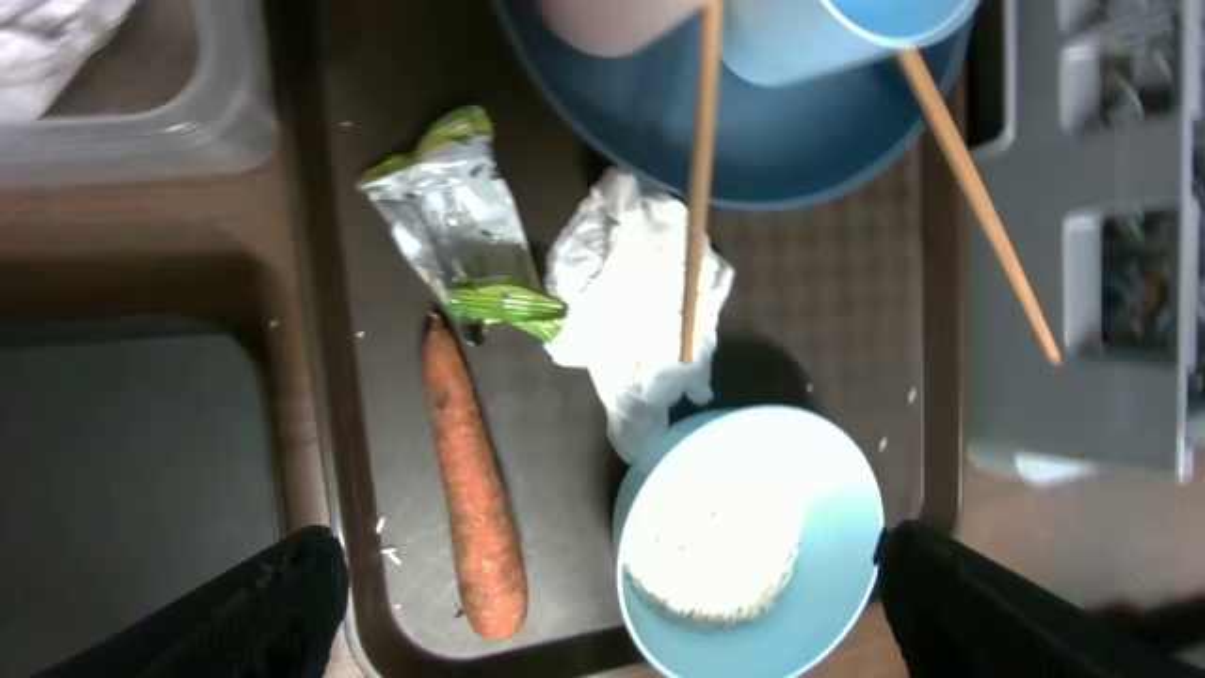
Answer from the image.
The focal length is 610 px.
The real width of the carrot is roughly 2.2 cm.
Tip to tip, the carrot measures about 12.8 cm.
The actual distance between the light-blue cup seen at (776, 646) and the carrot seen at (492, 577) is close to 13.0 cm.
